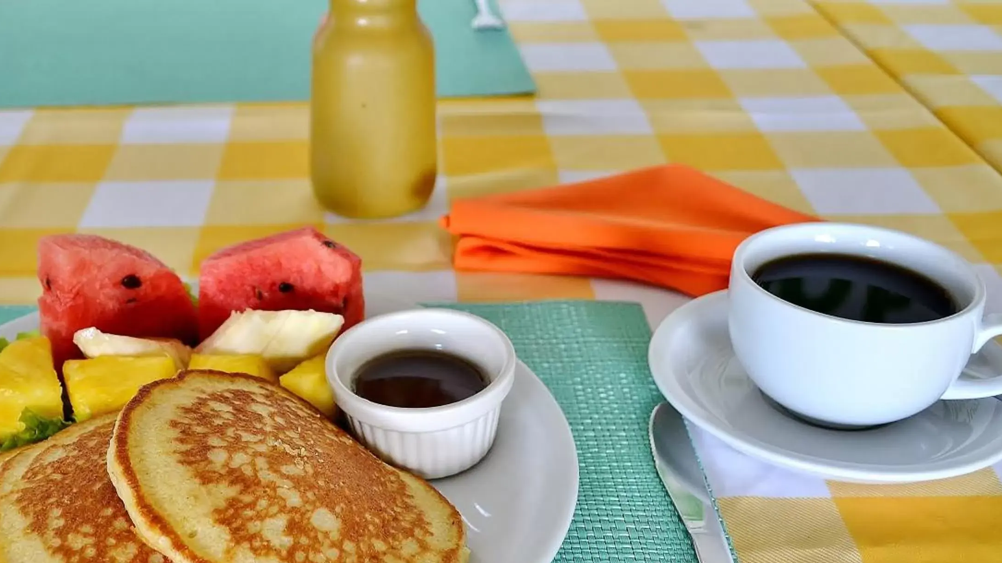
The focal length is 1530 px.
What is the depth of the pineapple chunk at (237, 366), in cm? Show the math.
Edges: (190, 358), (272, 369)
Physical size ≈ 3.4 cm
Apparent size = √((272 - 190)² + (369 - 358)²) = 83 px
Distance = focal length · physical size / apparent size = 1530 · 3.4 / 83 = 62.7 cm
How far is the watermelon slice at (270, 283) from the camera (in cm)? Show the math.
Edges: (197, 286), (362, 275)
Physical size ≈ 7.0 cm
Apparent size = √((362 - 197)² + (286 - 275)²) = 165 px
Distance = focal length · physical size / apparent size = 1530 · 7.0 / 165 = 64.9 cm
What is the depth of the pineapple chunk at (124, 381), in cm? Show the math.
Edges: (66, 392), (178, 370)
Physical size ≈ 4.5 cm
Apparent size = √((178 - 66)² + (392 - 370)²) = 114 px
Distance = focal length · physical size / apparent size = 1530 · 4.5 / 114 = 60.4 cm
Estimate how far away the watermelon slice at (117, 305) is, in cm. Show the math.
Edges: (38, 304), (195, 305)
Physical size ≈ 6.6 cm
Apparent size = √((195 - 38)² + (305 - 304)²) = 157 px
Distance = focal length · physical size / apparent size = 1530 · 6.6 / 157 = 64.3 cm
